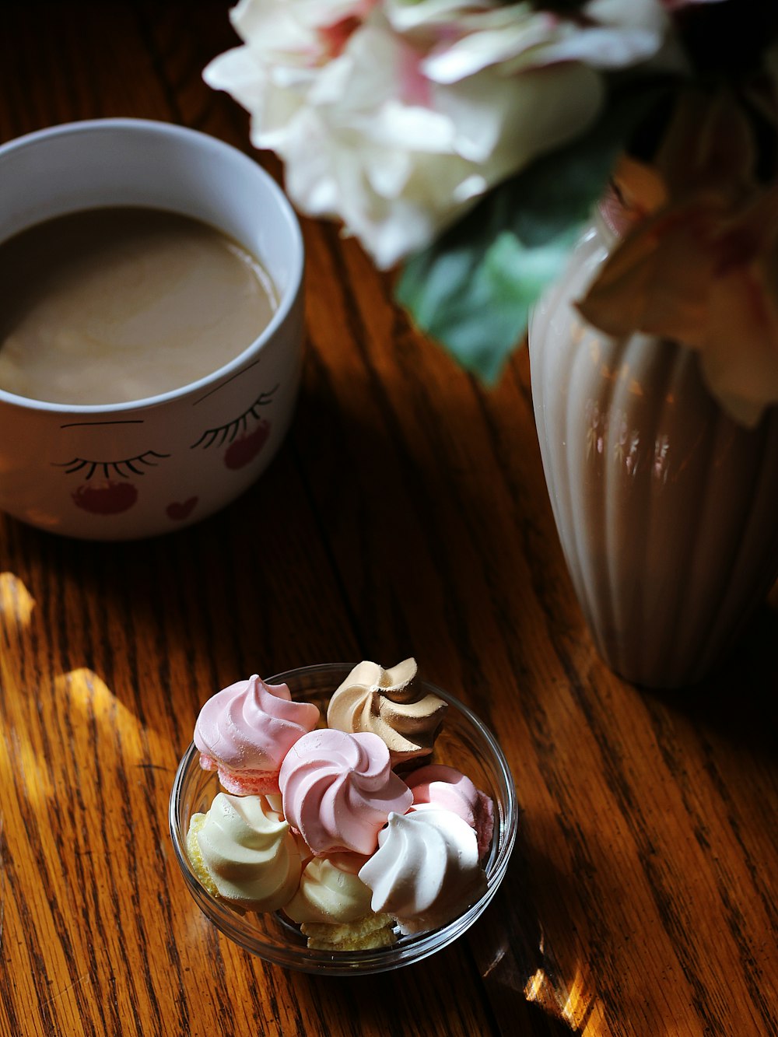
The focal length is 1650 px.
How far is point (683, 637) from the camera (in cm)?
49.9
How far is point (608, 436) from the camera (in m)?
0.437
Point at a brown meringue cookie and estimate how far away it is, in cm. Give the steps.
Pixel: (388, 709)
Edge pixels: (341, 685), (437, 733)
Span in the image = sqrt((437 - 341)^2 + (733 - 685)^2) = 107 px
Physical span: about 3.2 cm
Depth = focal length * physical span / span in the image = 1650 * 3.2 / 107 = 49.3 cm
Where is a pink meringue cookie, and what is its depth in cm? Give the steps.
Pixel: (341, 790)
Edge pixels: (300, 738), (376, 846)
Span in the image = sqrt((376 - 300)^2 + (846 - 738)^2) = 132 px
Physical span: about 3.7 cm
Depth = focal length * physical span / span in the image = 1650 * 3.7 / 132 = 46.2 cm
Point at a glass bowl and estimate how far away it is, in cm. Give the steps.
Pixel: (276, 927)
Edge pixels: (195, 899), (509, 772)
Span in the image = sqrt((509 - 195)^2 + (899 - 772)^2) = 339 px
Physical span: about 9.9 cm
Depth = focal length * physical span / span in the image = 1650 * 9.9 / 339 = 48.2 cm
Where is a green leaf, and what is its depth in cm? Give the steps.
Pixel: (516, 243)
Edge pixels: (437, 338), (653, 85)
Span in the image = sqrt((653 - 437)^2 + (338 - 85)^2) = 333 px
Physical span: about 7.2 cm
Depth = focal length * physical span / span in the image = 1650 * 7.2 / 333 = 35.7 cm
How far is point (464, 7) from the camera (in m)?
0.349
